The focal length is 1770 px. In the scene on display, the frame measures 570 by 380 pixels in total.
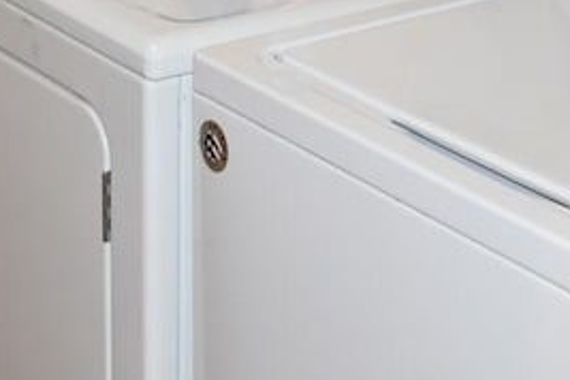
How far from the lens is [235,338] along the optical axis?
4.98 feet

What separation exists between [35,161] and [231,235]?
0.29 metres

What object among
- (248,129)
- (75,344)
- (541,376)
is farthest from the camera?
(75,344)

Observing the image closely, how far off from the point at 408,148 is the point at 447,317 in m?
0.13

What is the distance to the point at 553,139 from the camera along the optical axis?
4.29 feet

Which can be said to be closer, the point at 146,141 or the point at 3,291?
the point at 146,141

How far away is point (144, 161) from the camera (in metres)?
1.51

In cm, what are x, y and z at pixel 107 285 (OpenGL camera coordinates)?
(-16, -9, -162)

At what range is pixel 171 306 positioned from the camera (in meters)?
1.58

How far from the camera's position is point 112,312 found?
1.62 m

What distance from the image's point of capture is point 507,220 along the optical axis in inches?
47.2

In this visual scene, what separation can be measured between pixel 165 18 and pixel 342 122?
10.4 inches

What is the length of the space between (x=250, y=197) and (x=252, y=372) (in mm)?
161

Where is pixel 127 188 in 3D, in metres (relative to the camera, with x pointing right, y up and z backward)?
(-0.14, 0.00, -1.55)

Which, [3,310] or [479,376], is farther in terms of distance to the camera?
[3,310]

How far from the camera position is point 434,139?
1308mm

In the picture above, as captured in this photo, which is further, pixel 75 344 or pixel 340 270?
pixel 75 344

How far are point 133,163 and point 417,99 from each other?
0.92 feet

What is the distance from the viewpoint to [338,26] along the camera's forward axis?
154 cm

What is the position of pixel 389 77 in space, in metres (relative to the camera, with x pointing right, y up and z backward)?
(0.08, 0.09, -1.42)

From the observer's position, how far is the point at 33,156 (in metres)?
1.68

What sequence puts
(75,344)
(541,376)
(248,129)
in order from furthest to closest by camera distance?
(75,344)
(248,129)
(541,376)
